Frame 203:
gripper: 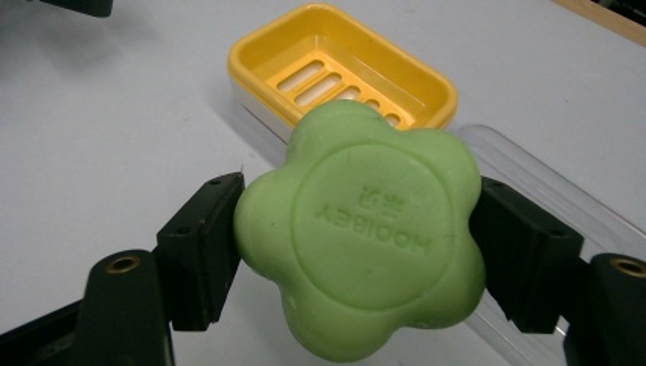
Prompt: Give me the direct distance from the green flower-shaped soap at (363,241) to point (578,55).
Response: 32.1 cm

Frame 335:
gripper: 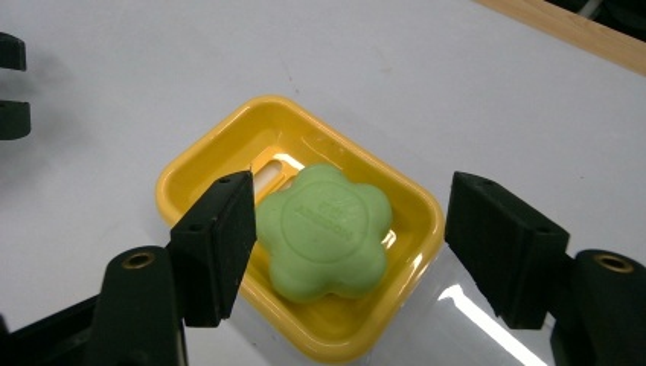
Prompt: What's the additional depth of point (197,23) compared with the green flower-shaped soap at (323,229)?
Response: 13.7 cm

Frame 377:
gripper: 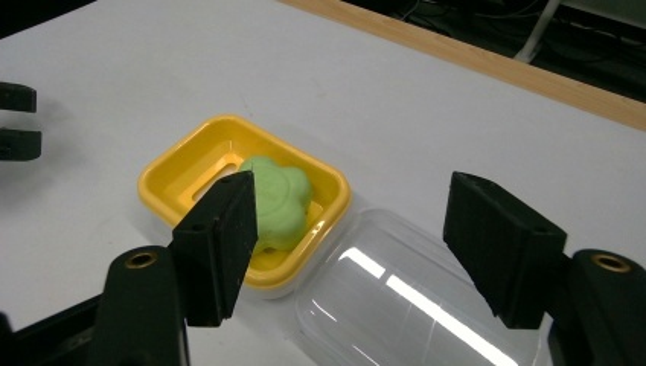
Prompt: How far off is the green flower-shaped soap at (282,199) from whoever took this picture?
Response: 19.8 cm

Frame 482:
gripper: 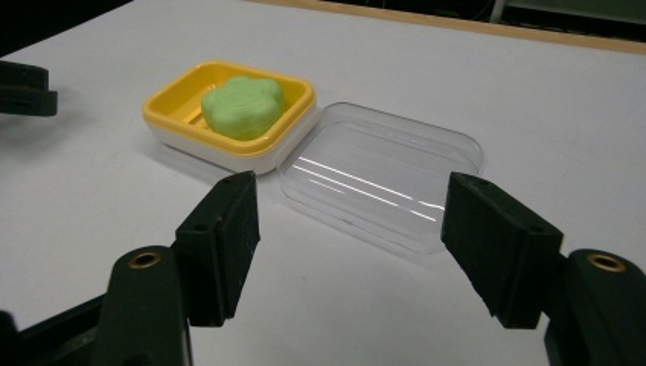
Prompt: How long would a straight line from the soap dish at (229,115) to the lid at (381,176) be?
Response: 11.9 cm

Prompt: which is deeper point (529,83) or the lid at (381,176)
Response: point (529,83)

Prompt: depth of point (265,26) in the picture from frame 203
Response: 21.7 cm

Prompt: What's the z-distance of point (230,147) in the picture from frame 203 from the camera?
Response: 21.1 cm

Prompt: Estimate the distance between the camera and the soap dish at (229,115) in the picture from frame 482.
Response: 23.9 cm

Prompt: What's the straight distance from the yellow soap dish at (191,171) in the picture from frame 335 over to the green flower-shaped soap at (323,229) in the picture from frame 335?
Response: 8.2 cm

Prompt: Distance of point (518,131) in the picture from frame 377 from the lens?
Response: 29.1 cm

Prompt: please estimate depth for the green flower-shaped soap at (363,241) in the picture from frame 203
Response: 7.2 cm

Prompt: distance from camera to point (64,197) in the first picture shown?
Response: 18.6 cm

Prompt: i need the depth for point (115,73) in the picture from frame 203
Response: 23.4 cm

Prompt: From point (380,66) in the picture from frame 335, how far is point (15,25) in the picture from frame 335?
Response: 30.6 cm

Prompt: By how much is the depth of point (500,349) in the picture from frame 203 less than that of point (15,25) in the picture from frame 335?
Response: 11.4 cm

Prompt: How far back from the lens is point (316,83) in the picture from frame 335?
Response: 24.7 cm

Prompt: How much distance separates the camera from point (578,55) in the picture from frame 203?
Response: 28.2 cm

